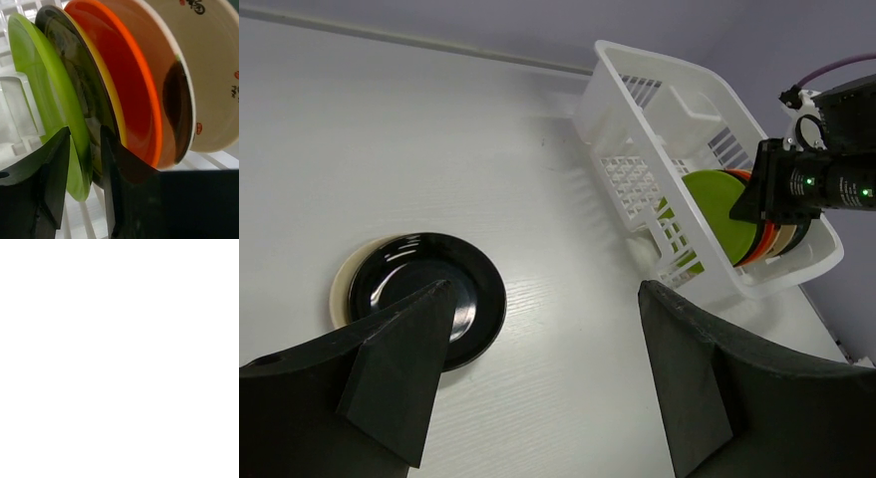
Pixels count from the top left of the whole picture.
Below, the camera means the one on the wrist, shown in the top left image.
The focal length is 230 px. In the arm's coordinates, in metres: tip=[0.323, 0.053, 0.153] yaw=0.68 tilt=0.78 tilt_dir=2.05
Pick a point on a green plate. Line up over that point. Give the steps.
Green plate: pixel (37, 77)
Spot straight below the gripper: (85, 131)
Gap right in the image ≈ -0.032 m
Gap up in the image ≈ 0.035 m
Image right, in the arm's axes = (cos(yaw), sin(yaw)) = (cos(0.68), sin(0.68)) = (0.778, 0.629)
Image up, in the arm's axes = (-sin(yaw), cos(yaw)) = (-0.629, 0.778)
Move = gap right × image right + gap up × image up = -0.032 × (0.778, 0.629) + 0.035 × (-0.629, 0.778) = (-0.047, 0.007) m
Target = tip + move = (0.323, 0.053) + (-0.047, 0.007) = (0.276, 0.060) m
Length of the move = √((-0.047)² + 0.007²) = 0.048 m
Lined up before the move (within 0.02 m)? 0.048 ≥ 0.02, so no
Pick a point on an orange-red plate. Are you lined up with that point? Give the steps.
Orange-red plate: pixel (121, 65)
Spot straight below the gripper: (85, 131)
Gap right in the image ≈ 0.021 m
Gap up in the image ≈ 0.041 m
Image right, in the arm's axes = (cos(yaw), sin(yaw)) = (cos(0.68), sin(0.68)) = (0.778, 0.629)
Image up, in the arm's axes = (-sin(yaw), cos(yaw)) = (-0.629, 0.778)
Move = gap right × image right + gap up × image up = 0.021 × (0.778, 0.629) + 0.041 × (-0.629, 0.778) = (-0.009, 0.045) m
Target = tip + move = (0.323, 0.053) + (-0.009, 0.045) = (0.314, 0.098) m
Length of the move = √((-0.009)² + 0.045²) = 0.046 m
Lined up (within 0.02 m)? 0.046 ≥ 0.02, so no
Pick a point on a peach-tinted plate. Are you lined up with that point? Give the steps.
Peach-tinted plate: pixel (150, 37)
Spot straight below the gripper: (85, 131)
Gap right in the image ≈ 0.038 m
Gap up in the image ≈ 0.058 m
Image right, in the arm's axes = (cos(yaw), sin(yaw)) = (cos(0.68), sin(0.68)) = (0.778, 0.629)
Image up, in the arm's axes = (-sin(yaw), cos(yaw)) = (-0.629, 0.778)
Move = gap right × image right + gap up × image up = 0.038 × (0.778, 0.629) + 0.058 × (-0.629, 0.778) = (-0.007, 0.069) m
Target = tip + move = (0.323, 0.053) + (-0.007, 0.069) = (0.316, 0.122) m
Length of the move = √((-0.007)² + 0.069²) = 0.069 m
Lined up (within 0.02 m)? 0.069 ≥ 0.02, so no
